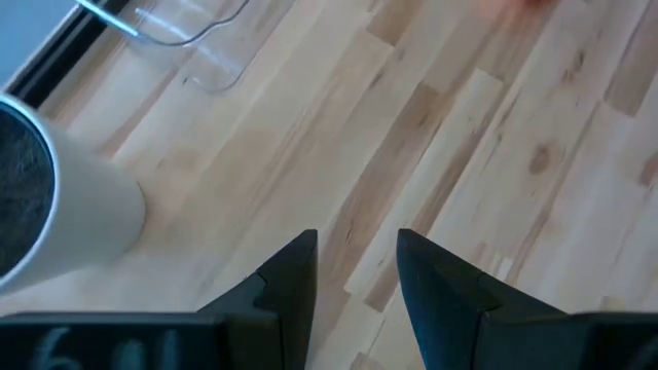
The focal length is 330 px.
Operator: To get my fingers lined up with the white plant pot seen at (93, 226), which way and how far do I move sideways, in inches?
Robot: Roughly 7.1 in left.
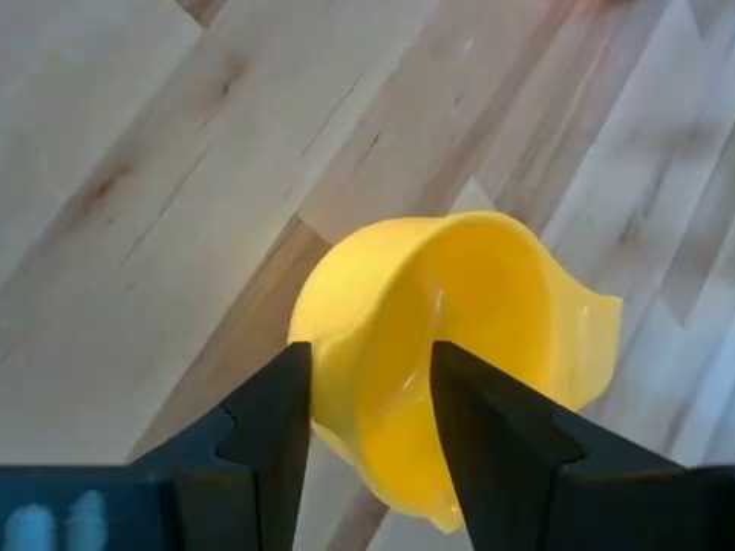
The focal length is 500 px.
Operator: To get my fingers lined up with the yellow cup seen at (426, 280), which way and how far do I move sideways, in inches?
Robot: Roughly 0.6 in right.
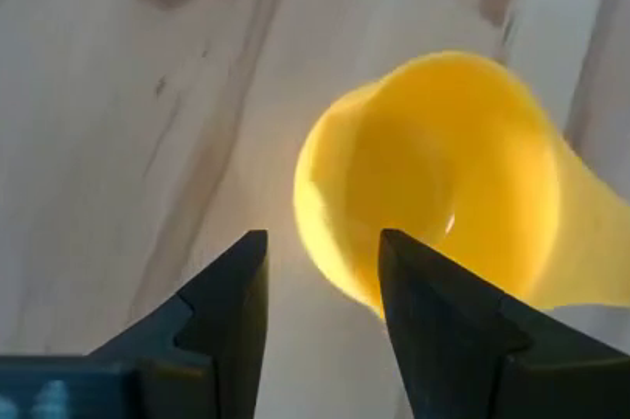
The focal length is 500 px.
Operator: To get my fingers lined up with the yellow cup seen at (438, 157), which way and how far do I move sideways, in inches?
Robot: Roughly 1.4 in right.
